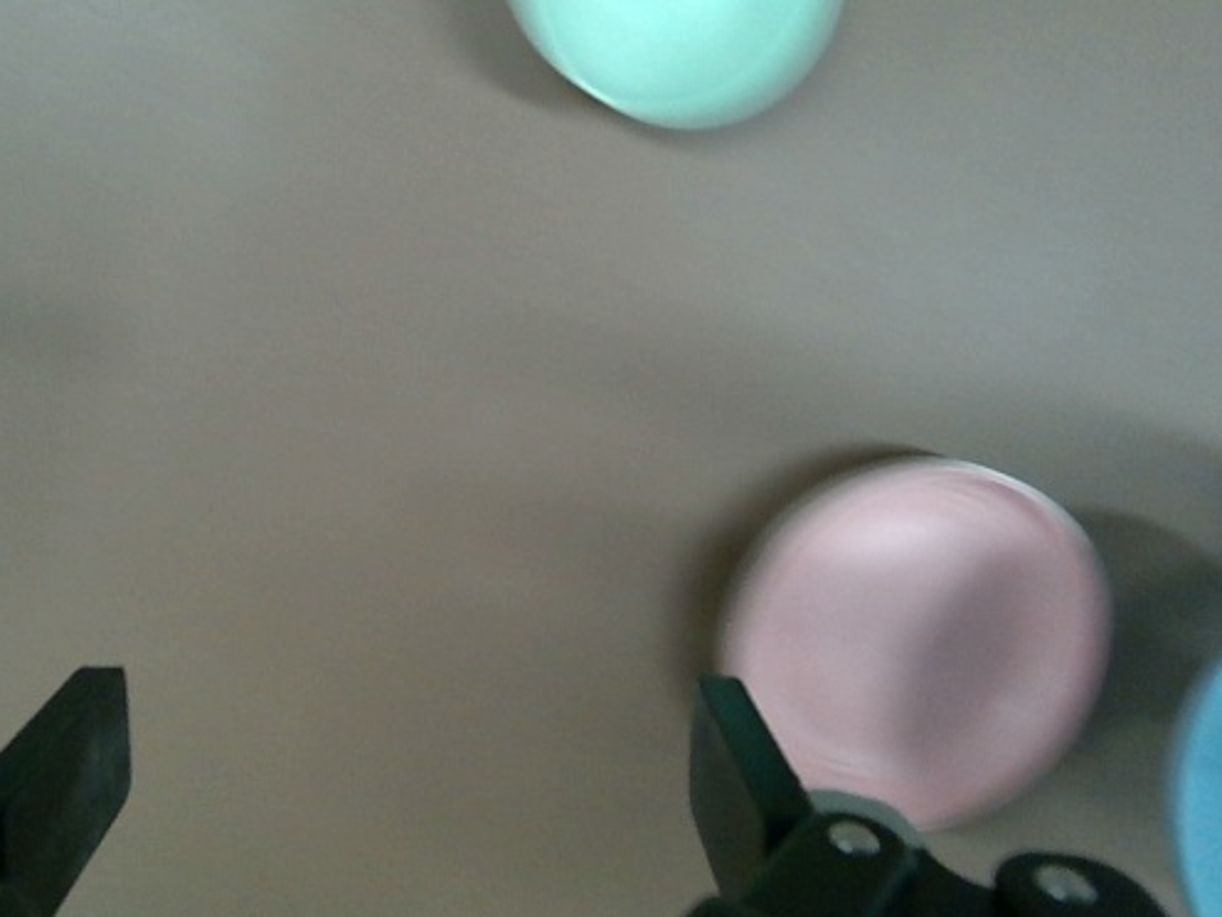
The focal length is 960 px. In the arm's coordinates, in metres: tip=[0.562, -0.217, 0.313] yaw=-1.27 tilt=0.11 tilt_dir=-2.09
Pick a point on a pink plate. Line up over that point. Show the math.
Pink plate: pixel (915, 637)
Where the gripper would land: (403, 386)
Error right in the picture ≈ 0.258 m
Error up in the picture ≈ -0.134 m
Picture right, in the arm's axes = (cos(yaw), sin(yaw)) = (cos(-1.27), sin(-1.27)) = (0.296, -0.955)
Picture up, in the arm's axes = (-sin(yaw), cos(yaw)) = (0.955, 0.296)
Move = error right × picture right + error up × picture up = 0.258 × (0.296, -0.955) + (-0.134) × (0.955, 0.296) = (-0.052, -0.286) m
Goal = tip + move = (0.562, -0.217) + (-0.052, -0.286) = (0.510, -0.503) m
Length of the move = √((-0.052)² + (-0.286)²) = 0.291 m
Already lined up (within 0.02 m)? 0.291 ≥ 0.02, so no
